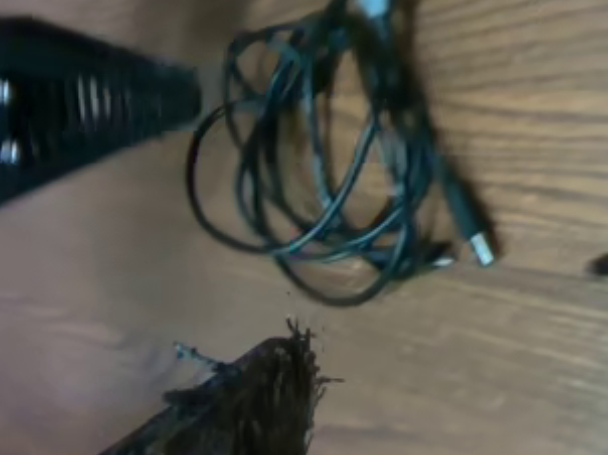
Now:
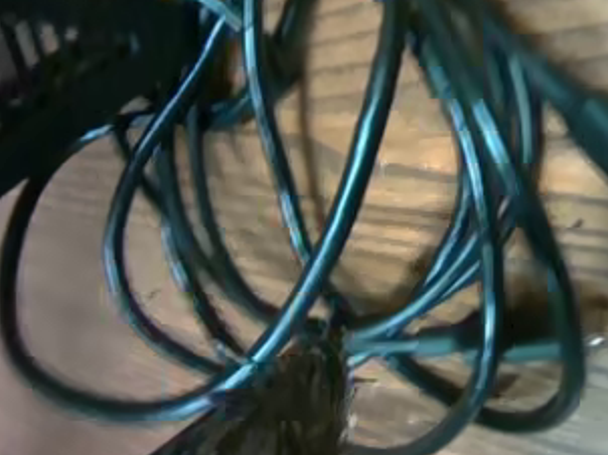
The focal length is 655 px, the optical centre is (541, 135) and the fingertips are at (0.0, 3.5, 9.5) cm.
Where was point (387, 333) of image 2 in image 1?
[362, 244]
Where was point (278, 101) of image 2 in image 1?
[316, 117]
